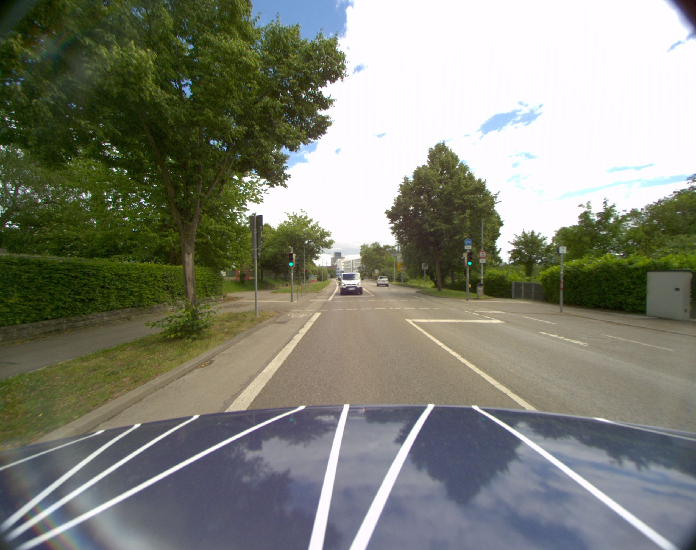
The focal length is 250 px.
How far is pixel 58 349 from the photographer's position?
581cm

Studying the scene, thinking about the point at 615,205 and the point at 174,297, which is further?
the point at 615,205

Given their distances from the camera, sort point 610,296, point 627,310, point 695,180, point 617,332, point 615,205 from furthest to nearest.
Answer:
1. point 695,180
2. point 615,205
3. point 610,296
4. point 627,310
5. point 617,332

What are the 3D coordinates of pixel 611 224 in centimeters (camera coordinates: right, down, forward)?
(3211, -619, 3088)

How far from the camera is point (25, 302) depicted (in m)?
5.89

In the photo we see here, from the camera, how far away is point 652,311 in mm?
9714

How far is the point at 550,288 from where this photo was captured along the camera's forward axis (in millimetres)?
17824

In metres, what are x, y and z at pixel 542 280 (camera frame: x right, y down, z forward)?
(14.65, 0.43, 18.96)

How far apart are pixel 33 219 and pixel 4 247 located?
7.46 ft

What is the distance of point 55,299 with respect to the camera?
647cm

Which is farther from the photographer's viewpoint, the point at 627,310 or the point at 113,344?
the point at 627,310

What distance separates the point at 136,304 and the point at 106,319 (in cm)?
119

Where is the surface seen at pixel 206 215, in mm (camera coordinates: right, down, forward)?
(-4061, -1684, 7150)

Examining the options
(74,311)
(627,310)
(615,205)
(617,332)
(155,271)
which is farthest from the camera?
(615,205)

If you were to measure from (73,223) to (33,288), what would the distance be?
38.8ft

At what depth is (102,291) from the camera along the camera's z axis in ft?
25.3

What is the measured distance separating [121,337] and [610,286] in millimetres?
18776

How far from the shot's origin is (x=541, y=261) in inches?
1897

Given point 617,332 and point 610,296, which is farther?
point 610,296

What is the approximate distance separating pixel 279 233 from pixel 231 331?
84.6 ft

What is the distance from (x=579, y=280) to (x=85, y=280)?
70.2 ft

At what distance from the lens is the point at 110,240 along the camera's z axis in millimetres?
13812

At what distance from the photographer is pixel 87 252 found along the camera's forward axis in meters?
14.0
